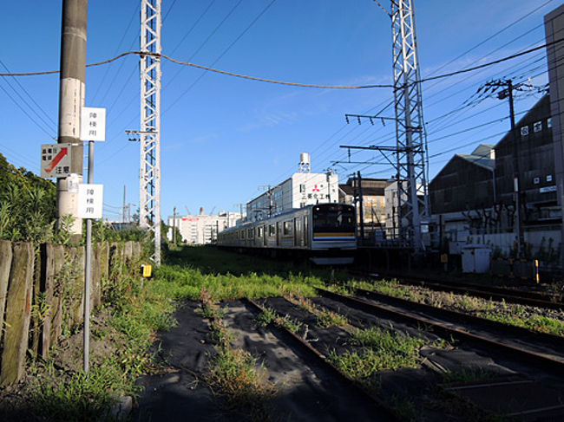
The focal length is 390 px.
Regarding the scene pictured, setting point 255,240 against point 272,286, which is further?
point 255,240

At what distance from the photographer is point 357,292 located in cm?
1068

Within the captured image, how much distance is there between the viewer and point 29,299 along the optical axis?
12.4 feet

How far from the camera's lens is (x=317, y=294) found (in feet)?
34.5

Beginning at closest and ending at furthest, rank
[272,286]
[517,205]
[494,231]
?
[272,286]
[517,205]
[494,231]

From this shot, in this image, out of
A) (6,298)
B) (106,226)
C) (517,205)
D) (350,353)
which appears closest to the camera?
(6,298)

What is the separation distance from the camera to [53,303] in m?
4.43

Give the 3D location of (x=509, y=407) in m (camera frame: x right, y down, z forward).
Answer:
(1.97, 1.70, 3.33)

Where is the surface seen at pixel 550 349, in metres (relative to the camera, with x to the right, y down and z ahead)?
(3.65, 1.89, 5.24)

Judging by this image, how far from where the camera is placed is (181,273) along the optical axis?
13.0m

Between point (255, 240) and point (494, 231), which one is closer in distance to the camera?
point (494, 231)

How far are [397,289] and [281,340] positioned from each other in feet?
18.9

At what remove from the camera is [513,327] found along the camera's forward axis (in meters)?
6.18

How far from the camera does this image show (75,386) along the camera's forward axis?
3559 millimetres

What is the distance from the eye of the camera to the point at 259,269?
17.4m

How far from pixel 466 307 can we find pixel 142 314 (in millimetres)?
6469

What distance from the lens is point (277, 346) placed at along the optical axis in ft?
18.5

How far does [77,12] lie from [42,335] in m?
4.66

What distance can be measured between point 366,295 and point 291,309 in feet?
9.18

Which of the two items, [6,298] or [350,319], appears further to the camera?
[350,319]

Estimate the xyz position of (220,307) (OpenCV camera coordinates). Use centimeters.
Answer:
(-138, 218, 873)

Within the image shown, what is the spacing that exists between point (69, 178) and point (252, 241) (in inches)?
1039

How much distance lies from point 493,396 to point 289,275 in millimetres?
10319
